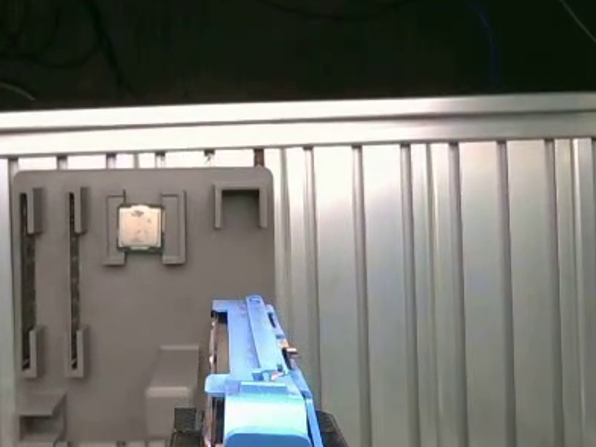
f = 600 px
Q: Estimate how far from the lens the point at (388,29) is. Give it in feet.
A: Around 4 feet
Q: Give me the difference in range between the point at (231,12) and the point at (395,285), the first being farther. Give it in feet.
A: Around 3 feet
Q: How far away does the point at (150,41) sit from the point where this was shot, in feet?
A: Around 4 feet
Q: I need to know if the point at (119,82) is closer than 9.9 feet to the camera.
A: Yes
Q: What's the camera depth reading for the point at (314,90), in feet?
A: Around 4 feet
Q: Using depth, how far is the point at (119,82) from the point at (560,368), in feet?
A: Around 3 feet
